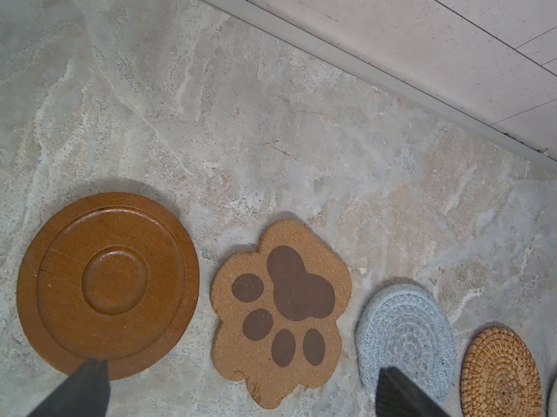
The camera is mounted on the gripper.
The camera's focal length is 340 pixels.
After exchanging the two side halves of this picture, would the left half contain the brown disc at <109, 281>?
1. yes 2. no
2
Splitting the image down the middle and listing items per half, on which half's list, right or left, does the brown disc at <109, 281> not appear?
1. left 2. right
2
